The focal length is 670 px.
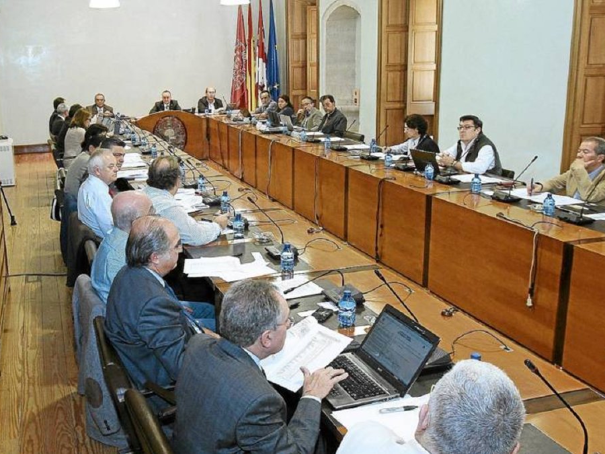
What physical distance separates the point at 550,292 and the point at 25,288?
148 inches

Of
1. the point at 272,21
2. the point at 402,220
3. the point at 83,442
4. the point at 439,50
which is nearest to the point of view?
the point at 83,442

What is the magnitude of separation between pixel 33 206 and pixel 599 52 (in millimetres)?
6289

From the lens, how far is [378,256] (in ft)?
17.1

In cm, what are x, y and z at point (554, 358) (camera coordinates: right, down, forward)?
(130, 68, 350)

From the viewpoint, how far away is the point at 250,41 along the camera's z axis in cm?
1312

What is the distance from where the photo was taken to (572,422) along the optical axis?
1.86m

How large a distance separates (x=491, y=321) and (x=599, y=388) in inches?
32.7

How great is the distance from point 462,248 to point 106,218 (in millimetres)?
2239

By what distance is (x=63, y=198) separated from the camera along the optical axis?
15.9ft

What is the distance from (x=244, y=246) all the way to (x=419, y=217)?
1527 mm

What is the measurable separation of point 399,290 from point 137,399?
1.44 metres

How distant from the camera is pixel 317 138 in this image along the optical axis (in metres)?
7.44

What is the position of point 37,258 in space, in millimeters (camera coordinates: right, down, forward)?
(-2334, 279, 5827)

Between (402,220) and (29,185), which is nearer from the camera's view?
(402,220)

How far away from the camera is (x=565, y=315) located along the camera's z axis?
3.41 m

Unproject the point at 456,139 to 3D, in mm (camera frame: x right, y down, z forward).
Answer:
(1826, -1040, 8054)

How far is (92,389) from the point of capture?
275 cm

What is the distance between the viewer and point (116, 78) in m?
12.7

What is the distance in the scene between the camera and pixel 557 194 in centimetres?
469

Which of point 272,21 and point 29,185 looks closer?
point 29,185

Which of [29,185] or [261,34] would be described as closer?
[29,185]

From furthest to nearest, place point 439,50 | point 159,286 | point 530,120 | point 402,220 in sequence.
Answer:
point 439,50
point 530,120
point 402,220
point 159,286
